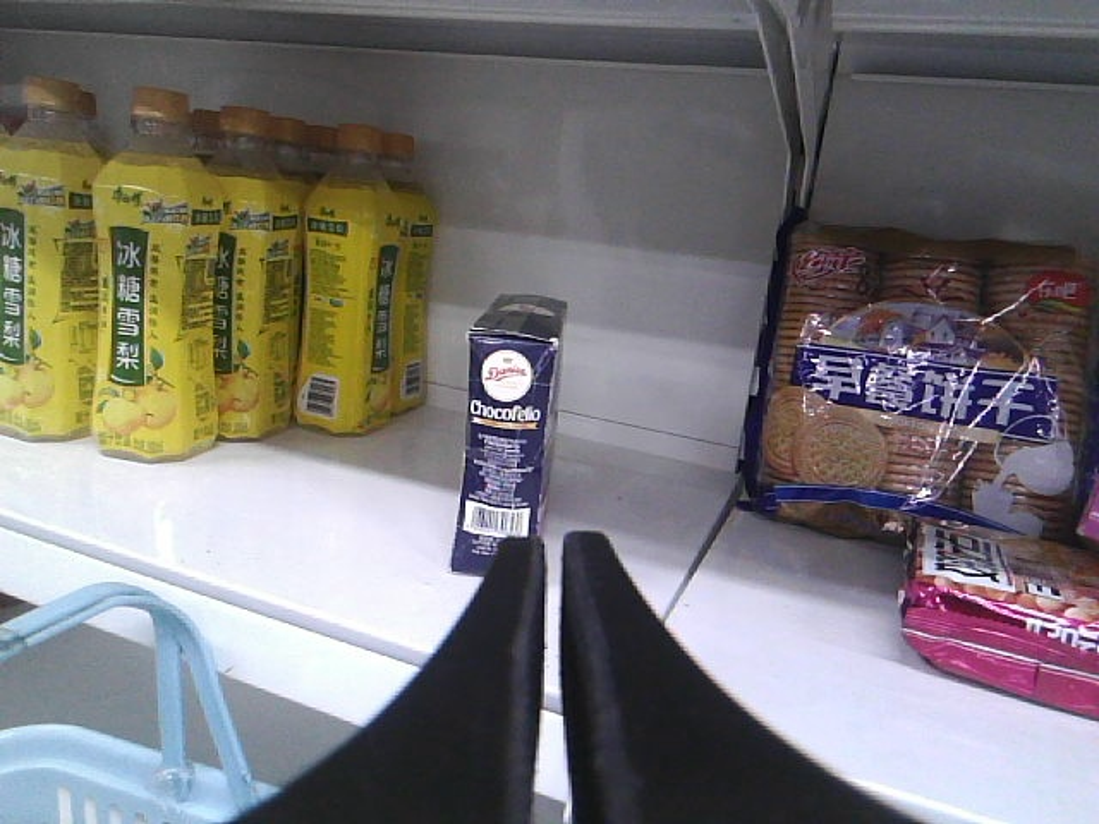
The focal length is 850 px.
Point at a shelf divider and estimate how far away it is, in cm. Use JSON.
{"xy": [782, 102], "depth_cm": 47.8}
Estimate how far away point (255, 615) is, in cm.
36.3
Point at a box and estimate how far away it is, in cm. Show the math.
Position in the image: (507, 438)
Edge pixels: (468, 432), (552, 440)
Size in the image = sqrt((552 - 468)**2 + (440 - 432)**2) = 84 px
Real size ~ 4.0 cm
Distance from the camera = focal length * real size / size in the image = 850 * 4.0 / 84 = 40.5 cm
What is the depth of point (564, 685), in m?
0.101
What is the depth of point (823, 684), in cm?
33.6
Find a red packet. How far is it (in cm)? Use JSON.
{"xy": [1005, 610], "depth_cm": 33.5}
